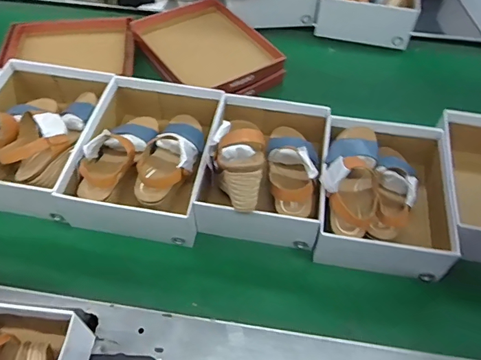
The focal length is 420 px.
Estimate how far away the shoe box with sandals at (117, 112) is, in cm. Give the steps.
Edges: (153, 80), (119, 235)
True size ~ 30.5 cm
Size in the image = sqrt((153 - 119)**2 + (235 - 80)**2) = 159 px
Depth = focal length * true size / size in the image = 420 * 30.5 / 159 = 80.6 cm
